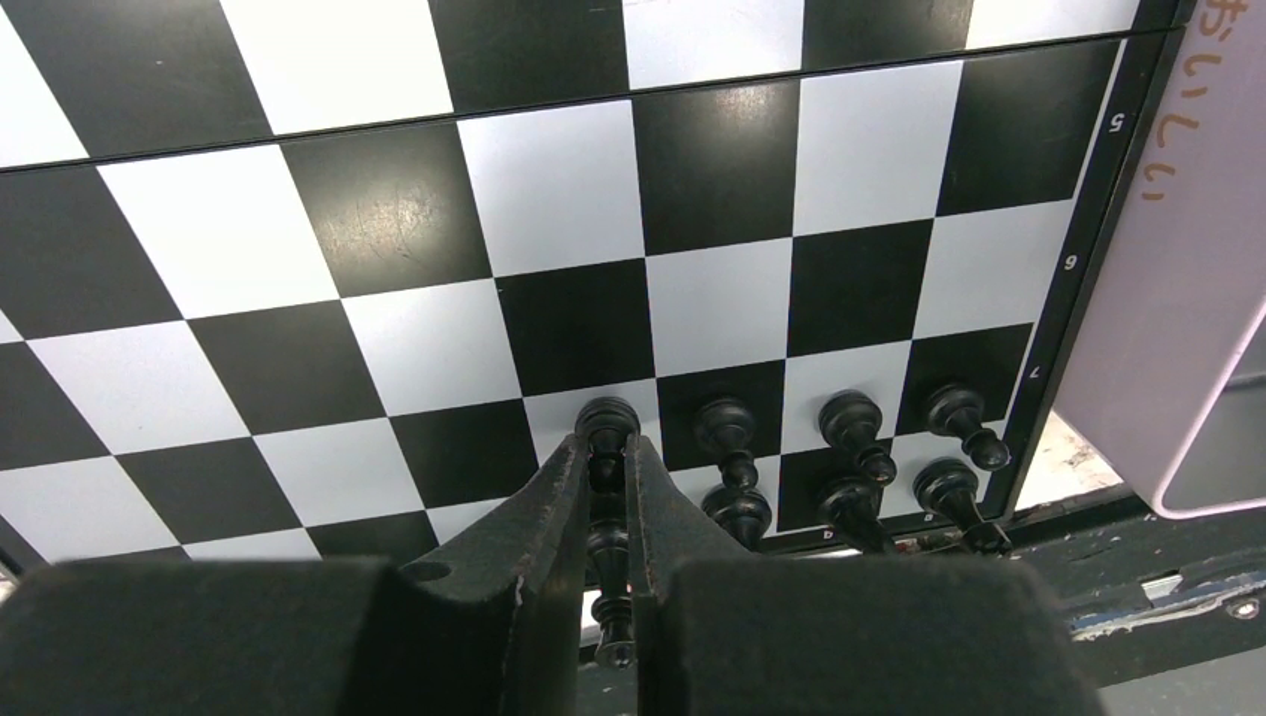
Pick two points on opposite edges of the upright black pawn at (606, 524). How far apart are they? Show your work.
Actual size: about 6.6 cm
Endpoints: (606, 397), (606, 664)
Size in the image = 664 - 397 = 267 px
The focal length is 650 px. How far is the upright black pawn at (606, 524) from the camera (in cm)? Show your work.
Depth = focal length * actual size / size in the image = 650 * 6.6 / 267 = 16.1 cm
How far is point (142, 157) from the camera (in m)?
0.112
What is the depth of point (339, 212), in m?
0.121
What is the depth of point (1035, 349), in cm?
16.4
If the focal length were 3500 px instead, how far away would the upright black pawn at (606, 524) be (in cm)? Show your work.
Depth = focal length * actual size / size in the image = 3500 * 6.6 / 267 = 86.5 cm
